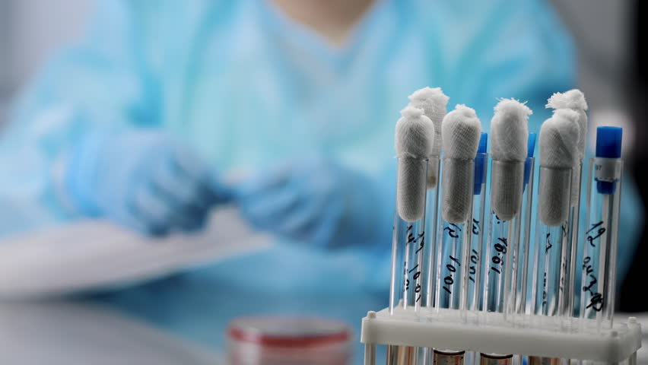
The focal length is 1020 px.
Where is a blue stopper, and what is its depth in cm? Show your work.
Location: (608, 151)
Opposite edges: (605, 194), (610, 127)
Size in the image = sqrt((610 - 605)^2 + (194 - 127)^2) = 67 px
Actual size ≈ 2.9 cm
Distance from the camera = focal length * actual size / size in the image = 1020 * 2.9 / 67 = 44.1 cm
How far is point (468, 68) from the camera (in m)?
1.072
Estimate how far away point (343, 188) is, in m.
1.036
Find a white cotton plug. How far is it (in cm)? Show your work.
Location: (509, 157)
Opposite edges: (504, 220), (512, 99)
Size in the image = sqrt((512 - 504)^2 + (220 - 99)^2) = 121 px
Actual size ≈ 5.3 cm
Distance from the camera = focal length * actual size / size in the image = 1020 * 5.3 / 121 = 44.7 cm
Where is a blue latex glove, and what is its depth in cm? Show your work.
Location: (142, 182)
Opposite edges: (68, 165), (226, 198)
Size in the image = sqrt((226 - 68)^2 + (198 - 165)^2) = 161 px
Actual size ≈ 16.4 cm
Distance from the camera = focal length * actual size / size in the image = 1020 * 16.4 / 161 = 103.9 cm
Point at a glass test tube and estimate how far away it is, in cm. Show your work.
Location: (601, 229)
Opposite edges: (597, 328), (609, 127)
Size in the image = sqrt((609 - 597)^2 + (328 - 127)^2) = 201 px
Actual size ≈ 8.9 cm
Distance from the camera = focal length * actual size / size in the image = 1020 * 8.9 / 201 = 45.2 cm
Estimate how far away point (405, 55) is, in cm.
108.4
